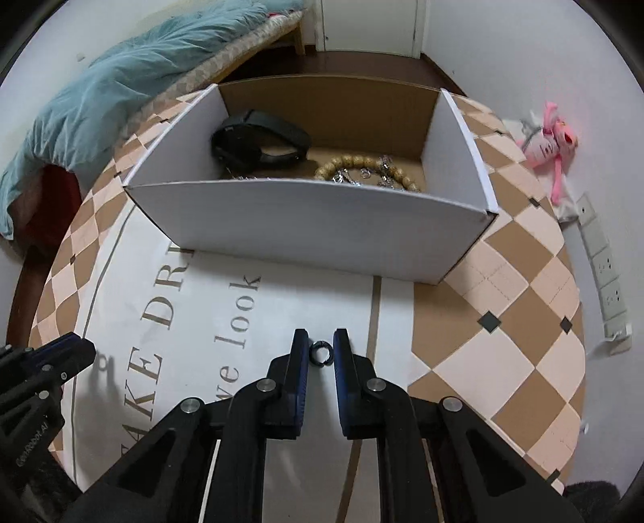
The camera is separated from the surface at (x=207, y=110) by 14.5 centimeters.
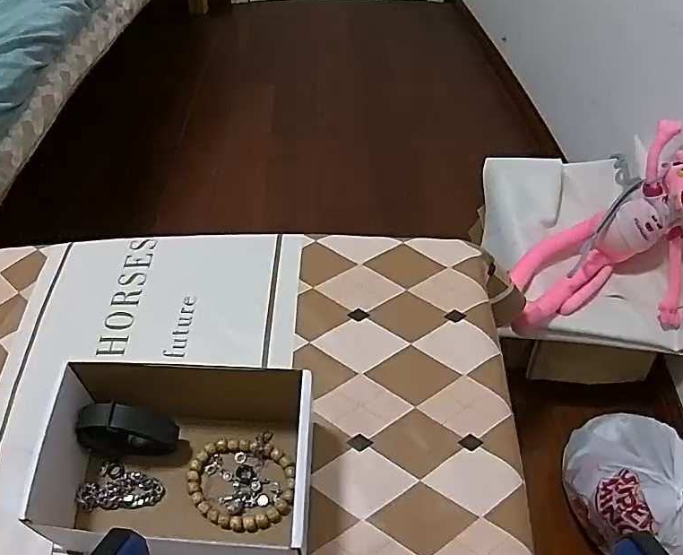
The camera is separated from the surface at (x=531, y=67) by 149.3 centimeters.
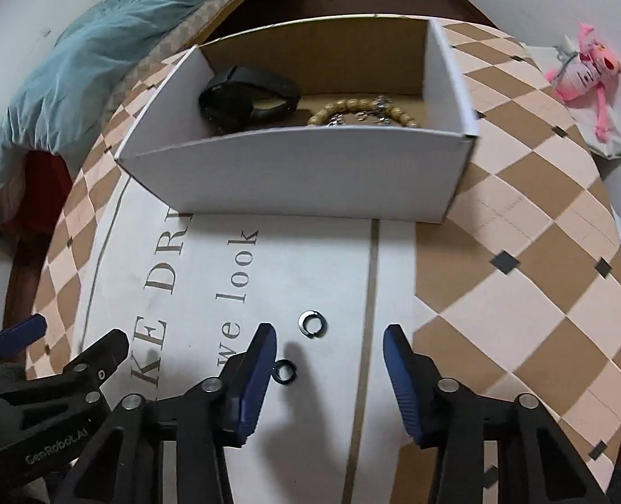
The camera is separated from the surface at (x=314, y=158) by 11.3 centimeters.
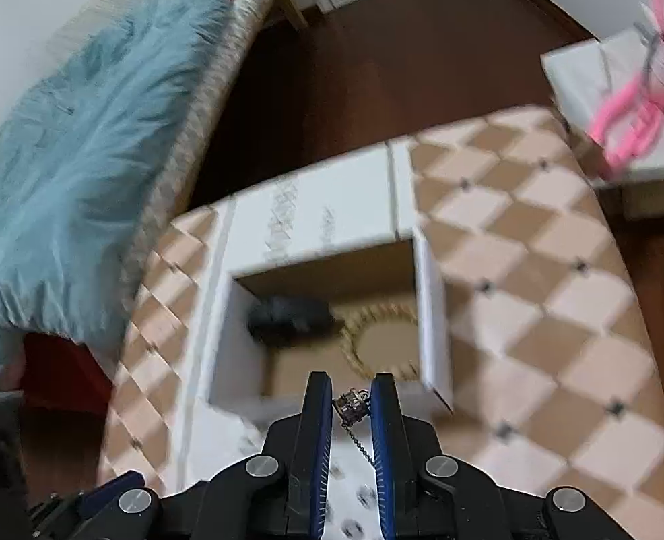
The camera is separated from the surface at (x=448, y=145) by 43.8 centimeters.
